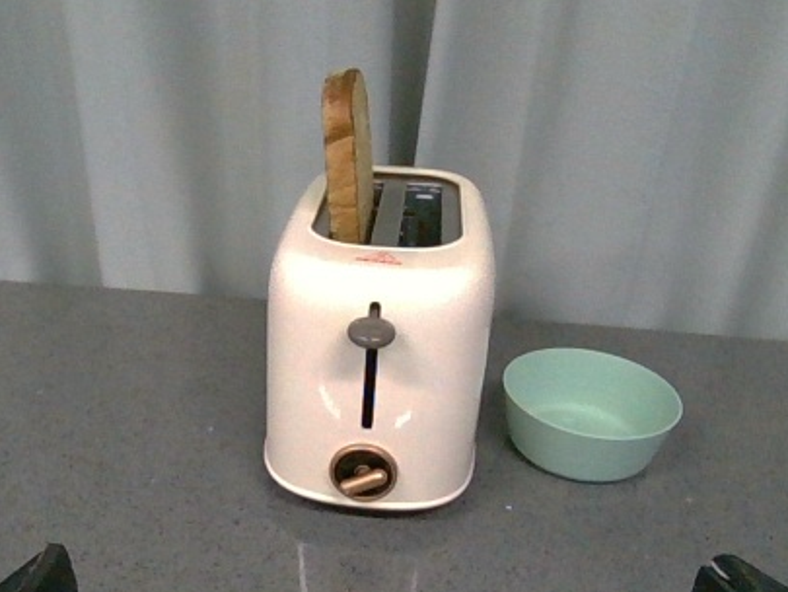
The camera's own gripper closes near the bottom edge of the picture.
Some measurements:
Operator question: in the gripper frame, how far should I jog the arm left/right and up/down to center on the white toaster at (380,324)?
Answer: The gripper should go 2.7 centimetres right and 8.6 centimetres down.
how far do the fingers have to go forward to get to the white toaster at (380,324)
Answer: Something like 28.2 centimetres.
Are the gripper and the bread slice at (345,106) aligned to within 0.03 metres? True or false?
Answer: true
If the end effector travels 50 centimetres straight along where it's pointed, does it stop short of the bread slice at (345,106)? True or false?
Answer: false
